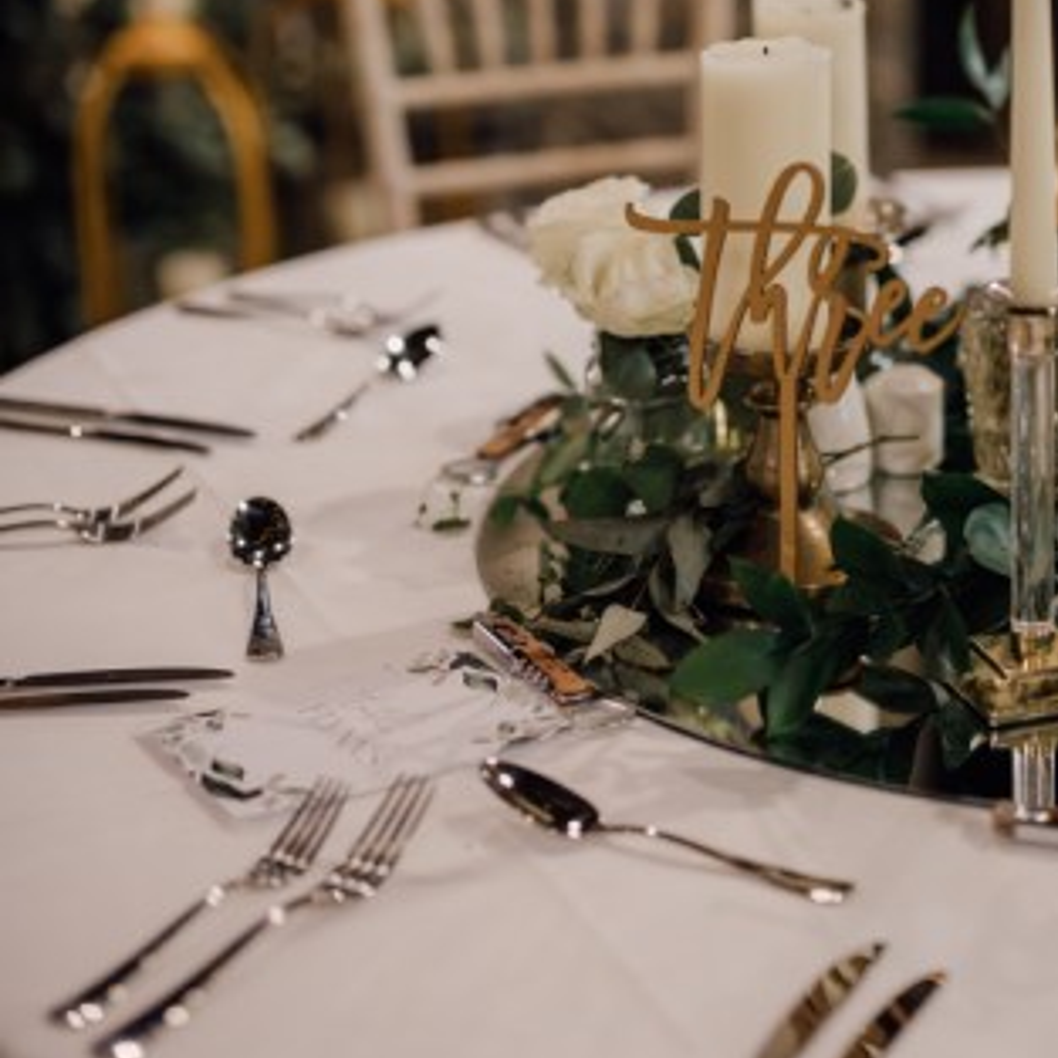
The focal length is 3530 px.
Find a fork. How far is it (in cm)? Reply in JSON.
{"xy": [278, 914], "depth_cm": 126.3}
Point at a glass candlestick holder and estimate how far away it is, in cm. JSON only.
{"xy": [1029, 474], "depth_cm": 139.1}
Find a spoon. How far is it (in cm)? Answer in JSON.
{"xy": [589, 819], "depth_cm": 132.2}
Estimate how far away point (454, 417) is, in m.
1.780
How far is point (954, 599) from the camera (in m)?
1.460
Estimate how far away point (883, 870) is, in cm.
129.2
